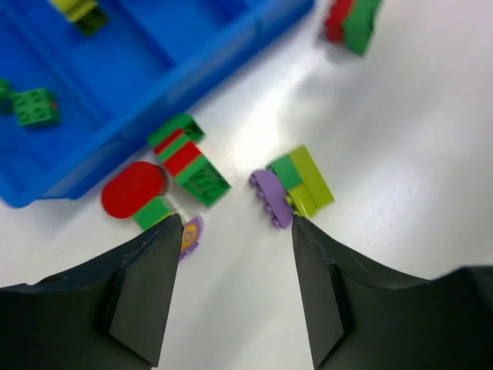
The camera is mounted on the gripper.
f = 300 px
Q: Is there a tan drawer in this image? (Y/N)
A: N
